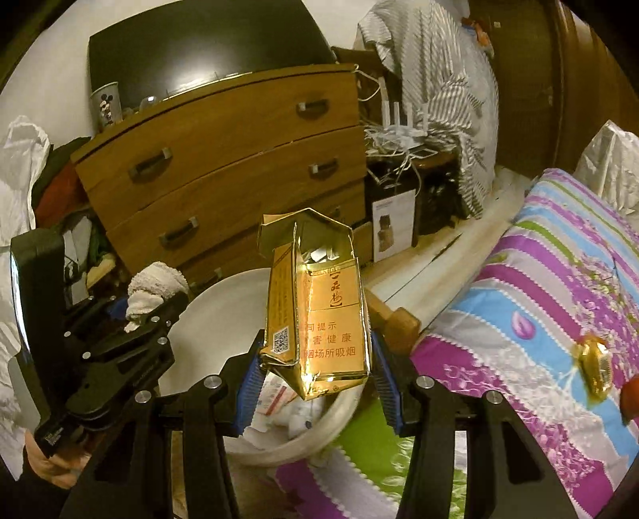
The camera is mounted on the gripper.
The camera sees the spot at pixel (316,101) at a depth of 0.543 m.
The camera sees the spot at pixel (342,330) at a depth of 0.103 m.
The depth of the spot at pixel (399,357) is 0.088 m.
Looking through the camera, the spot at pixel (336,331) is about 0.103 m away.
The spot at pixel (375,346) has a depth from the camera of 0.097 m.
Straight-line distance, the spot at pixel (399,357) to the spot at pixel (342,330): 0.027 m.
